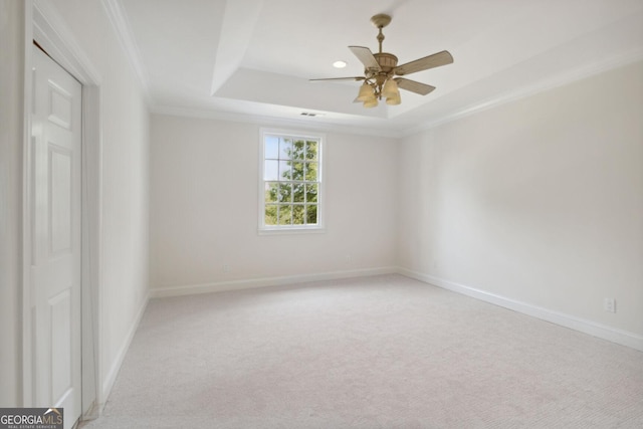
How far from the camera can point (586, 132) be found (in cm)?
335

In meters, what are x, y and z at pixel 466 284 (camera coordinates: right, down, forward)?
(2.02, 0.98, 4.75)

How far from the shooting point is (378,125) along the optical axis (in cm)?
550

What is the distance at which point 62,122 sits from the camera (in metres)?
1.74

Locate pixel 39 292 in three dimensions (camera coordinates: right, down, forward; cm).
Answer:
(-124, 35, 150)

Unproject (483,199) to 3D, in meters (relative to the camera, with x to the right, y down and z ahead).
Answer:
(2.13, -0.20, 4.48)

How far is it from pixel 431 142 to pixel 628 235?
9.36 ft

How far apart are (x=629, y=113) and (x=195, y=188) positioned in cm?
483

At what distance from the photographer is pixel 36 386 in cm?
148

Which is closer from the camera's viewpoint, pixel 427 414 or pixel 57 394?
pixel 57 394

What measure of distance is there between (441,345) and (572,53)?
9.39 feet

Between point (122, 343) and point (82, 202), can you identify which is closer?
point (82, 202)

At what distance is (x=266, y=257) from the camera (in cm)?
518

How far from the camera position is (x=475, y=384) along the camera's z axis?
238 cm

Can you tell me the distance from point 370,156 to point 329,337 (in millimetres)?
3532

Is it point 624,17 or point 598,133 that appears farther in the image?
point 598,133

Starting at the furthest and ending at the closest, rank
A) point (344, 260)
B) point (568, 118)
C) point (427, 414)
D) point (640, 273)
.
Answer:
point (344, 260), point (568, 118), point (640, 273), point (427, 414)

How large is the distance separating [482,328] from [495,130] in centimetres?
243

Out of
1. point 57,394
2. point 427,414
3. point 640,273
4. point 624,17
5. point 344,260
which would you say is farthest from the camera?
point 344,260

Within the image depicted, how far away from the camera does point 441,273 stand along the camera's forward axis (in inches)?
204

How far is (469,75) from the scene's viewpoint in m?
3.71

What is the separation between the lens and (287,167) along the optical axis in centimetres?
542

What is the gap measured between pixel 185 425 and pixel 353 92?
432 cm
